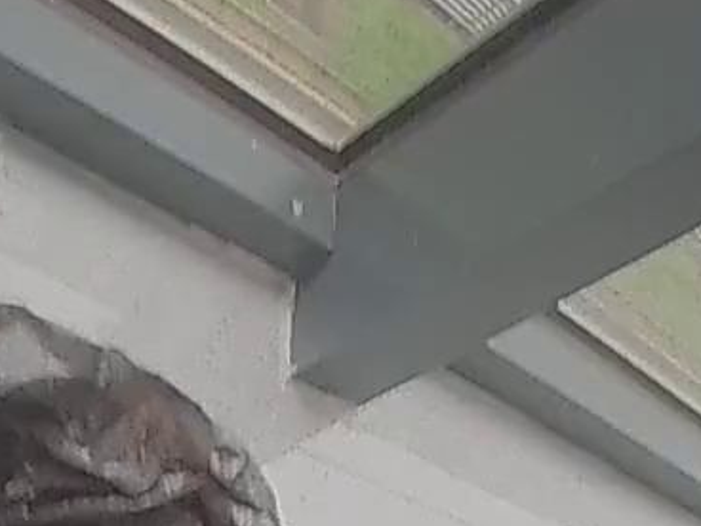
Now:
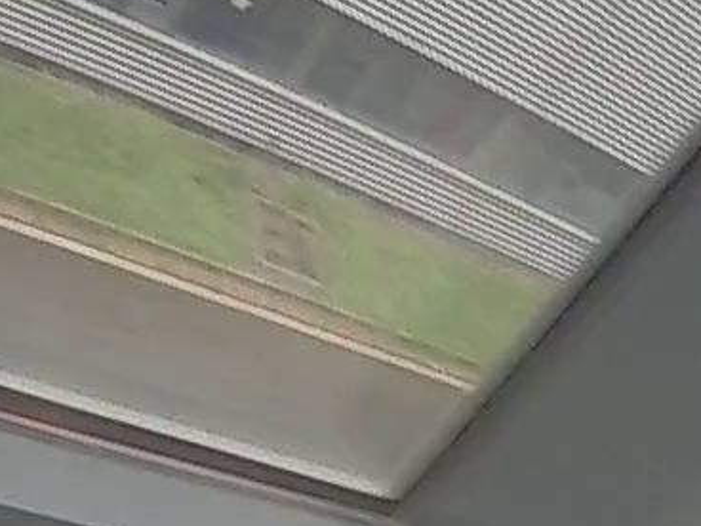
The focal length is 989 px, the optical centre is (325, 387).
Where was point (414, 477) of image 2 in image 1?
[357, 137]
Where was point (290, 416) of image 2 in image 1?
[258, 30]
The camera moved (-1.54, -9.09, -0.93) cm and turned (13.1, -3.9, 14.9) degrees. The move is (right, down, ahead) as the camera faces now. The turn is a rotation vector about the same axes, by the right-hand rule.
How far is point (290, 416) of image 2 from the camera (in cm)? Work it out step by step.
Match in image 1: (258, 30)
Lens distortion: too large to triangulate
Depth by eye: about 65.9 cm
